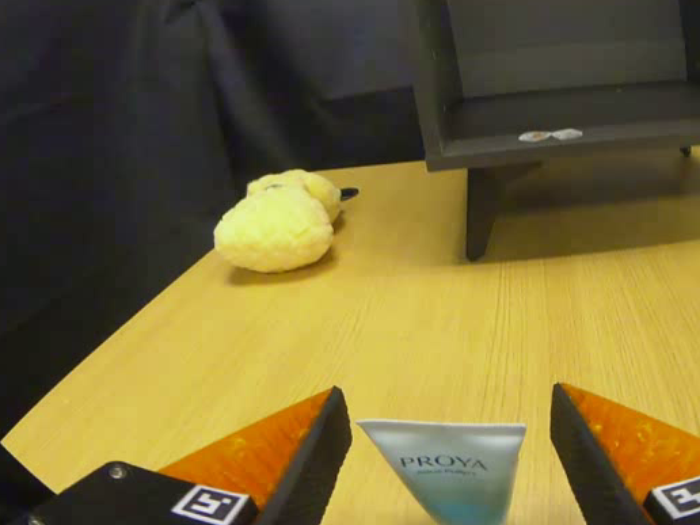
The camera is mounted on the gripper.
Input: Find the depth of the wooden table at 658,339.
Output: The estimated depth of the wooden table at 658,339 from the camera is 26.4 cm.
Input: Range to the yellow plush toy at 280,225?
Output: From where the picture was taken, the yellow plush toy at 280,225 is about 46.5 cm away.
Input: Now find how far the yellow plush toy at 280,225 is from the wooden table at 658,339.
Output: The wooden table at 658,339 and the yellow plush toy at 280,225 sit about 37.9 cm from each other.
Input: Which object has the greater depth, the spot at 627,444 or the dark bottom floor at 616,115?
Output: Out of the spot at 627,444 and the dark bottom floor at 616,115, the one further from the camera is the dark bottom floor at 616,115.
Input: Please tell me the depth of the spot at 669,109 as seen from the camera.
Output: The estimated depth of the spot at 669,109 from the camera is 34.2 cm.
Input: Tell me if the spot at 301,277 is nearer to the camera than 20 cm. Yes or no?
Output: No.
